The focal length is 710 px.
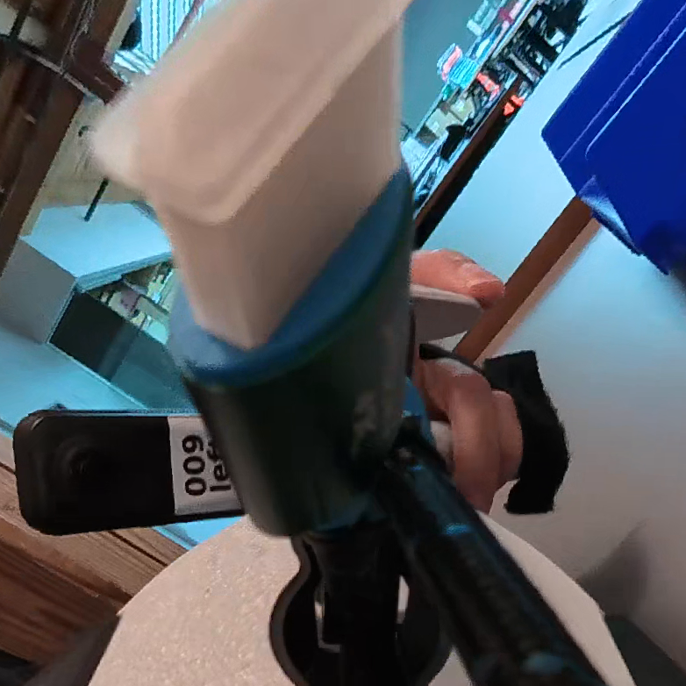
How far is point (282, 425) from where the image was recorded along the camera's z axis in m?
0.07

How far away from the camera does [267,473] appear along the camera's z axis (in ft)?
0.25

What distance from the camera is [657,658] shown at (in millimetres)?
79

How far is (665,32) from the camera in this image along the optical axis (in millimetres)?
546

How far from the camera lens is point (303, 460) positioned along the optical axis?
0.251ft

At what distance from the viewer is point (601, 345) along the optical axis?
48.0 centimetres
